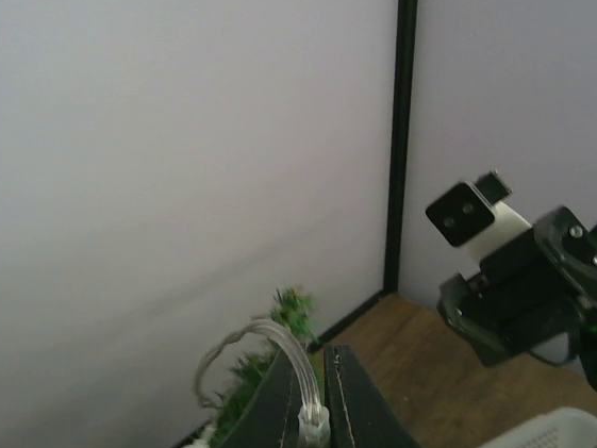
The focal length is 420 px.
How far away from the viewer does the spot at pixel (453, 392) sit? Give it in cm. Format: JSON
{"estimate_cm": 76.1}
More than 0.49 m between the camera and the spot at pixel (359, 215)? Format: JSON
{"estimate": true}
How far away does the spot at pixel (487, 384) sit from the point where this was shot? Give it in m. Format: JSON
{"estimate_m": 0.772}
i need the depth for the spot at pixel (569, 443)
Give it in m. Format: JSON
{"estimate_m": 0.581}
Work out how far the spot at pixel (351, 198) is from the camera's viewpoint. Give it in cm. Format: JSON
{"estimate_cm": 90.0}
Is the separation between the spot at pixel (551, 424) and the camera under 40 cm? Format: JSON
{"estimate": false}
